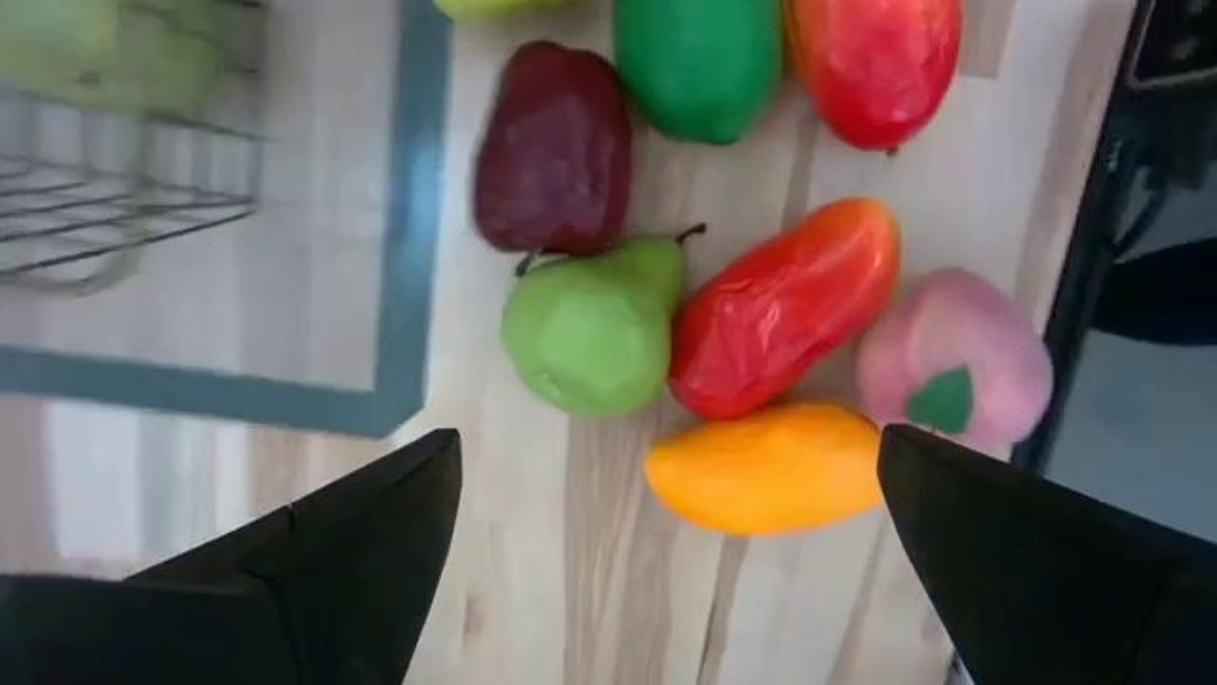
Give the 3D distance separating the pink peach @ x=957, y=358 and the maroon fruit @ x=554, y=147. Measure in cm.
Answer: About 17.4 cm, straight-line.
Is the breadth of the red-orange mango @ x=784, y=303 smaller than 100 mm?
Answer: Yes
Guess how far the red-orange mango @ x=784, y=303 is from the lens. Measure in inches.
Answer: Roughly 9.5 in.
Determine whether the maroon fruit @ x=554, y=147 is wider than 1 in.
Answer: Yes
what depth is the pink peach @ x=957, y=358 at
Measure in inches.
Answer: Around 9.3 in.
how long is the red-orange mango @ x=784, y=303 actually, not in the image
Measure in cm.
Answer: It's 11.2 cm long.
